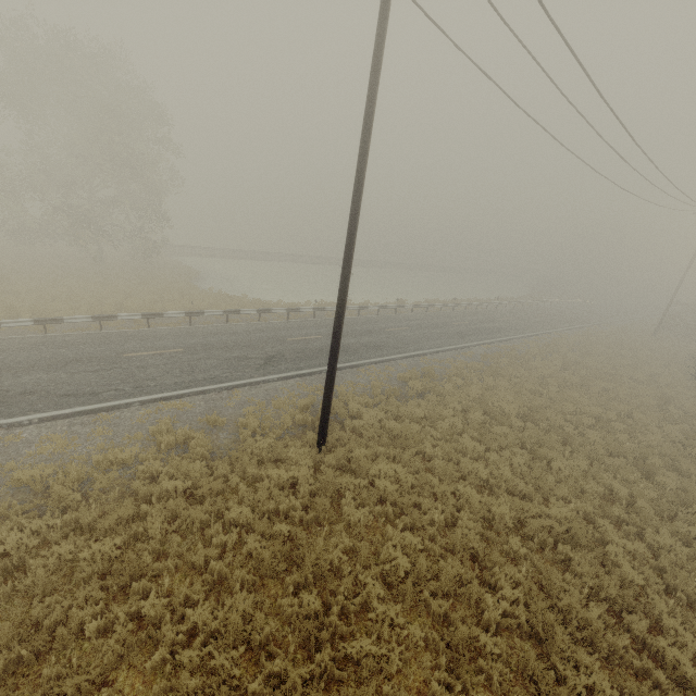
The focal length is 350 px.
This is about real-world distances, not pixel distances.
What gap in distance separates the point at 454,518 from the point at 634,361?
24.5 metres

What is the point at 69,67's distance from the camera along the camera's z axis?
23828mm

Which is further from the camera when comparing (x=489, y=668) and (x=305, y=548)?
(x=305, y=548)

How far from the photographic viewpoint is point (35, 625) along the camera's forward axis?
5.52m

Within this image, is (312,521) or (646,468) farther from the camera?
(646,468)

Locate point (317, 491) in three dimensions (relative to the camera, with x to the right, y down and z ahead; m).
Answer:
(-0.79, 3.63, 8.83)

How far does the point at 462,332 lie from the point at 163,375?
20.0 meters

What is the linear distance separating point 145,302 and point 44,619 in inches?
747

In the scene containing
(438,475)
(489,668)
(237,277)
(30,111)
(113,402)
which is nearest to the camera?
(489,668)

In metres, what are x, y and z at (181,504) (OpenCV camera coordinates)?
(-3.63, 3.40, 7.57)

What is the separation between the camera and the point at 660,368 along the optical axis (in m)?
24.2

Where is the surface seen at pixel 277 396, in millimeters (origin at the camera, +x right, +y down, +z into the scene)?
(-2661, 1836, 13203)

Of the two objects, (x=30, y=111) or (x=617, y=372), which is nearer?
(x=617, y=372)

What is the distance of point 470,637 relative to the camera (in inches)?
239

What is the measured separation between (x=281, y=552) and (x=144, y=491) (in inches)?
139

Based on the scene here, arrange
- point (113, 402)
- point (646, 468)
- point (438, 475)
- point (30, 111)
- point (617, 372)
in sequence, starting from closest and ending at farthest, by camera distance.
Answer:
1. point (438, 475)
2. point (113, 402)
3. point (646, 468)
4. point (617, 372)
5. point (30, 111)

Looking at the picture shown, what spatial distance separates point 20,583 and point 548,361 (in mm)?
23570

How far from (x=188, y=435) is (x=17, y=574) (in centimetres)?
437

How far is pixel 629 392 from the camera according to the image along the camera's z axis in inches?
748

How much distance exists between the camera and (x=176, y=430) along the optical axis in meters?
10.4

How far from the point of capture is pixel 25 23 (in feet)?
79.7

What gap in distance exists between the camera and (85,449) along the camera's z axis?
358 inches
